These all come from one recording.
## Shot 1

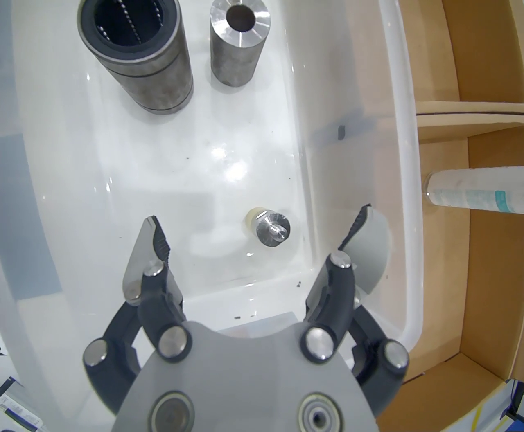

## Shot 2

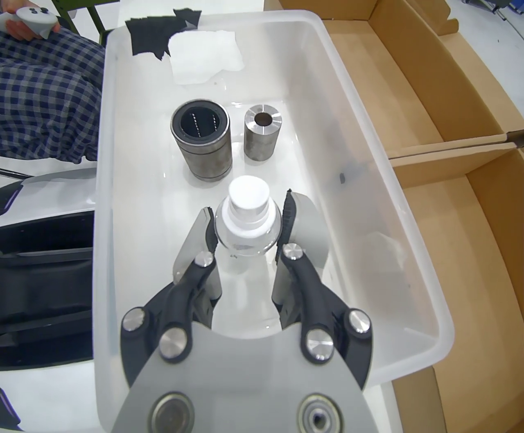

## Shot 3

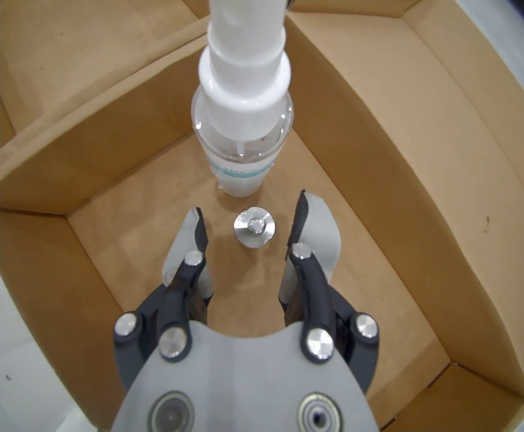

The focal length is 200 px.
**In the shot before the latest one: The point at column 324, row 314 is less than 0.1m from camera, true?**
Yes

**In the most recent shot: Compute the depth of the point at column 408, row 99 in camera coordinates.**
It's roughly 0.128m from the lens.

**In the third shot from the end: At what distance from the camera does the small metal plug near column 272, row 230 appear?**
0.136m, roughly.

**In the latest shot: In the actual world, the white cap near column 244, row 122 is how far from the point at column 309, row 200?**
Roughly 0.063m.

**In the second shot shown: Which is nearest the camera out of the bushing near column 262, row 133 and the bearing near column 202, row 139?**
The bearing is in front.

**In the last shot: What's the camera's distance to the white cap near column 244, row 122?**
The depth is 0.060m.

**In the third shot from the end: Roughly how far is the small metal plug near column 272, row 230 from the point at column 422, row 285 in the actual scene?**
It's about 0.091m.

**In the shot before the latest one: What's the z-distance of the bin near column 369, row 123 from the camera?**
Roughly 0.142m from the viewpoint.

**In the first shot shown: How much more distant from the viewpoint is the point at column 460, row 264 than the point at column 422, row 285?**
My estimate is 0.135m.

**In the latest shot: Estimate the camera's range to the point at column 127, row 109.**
Maybe 0.113m.

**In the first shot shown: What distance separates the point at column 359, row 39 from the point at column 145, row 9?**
roughly 0.119m

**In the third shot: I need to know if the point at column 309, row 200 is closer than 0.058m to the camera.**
No

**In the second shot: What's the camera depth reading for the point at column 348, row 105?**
Somewhere near 0.151m.

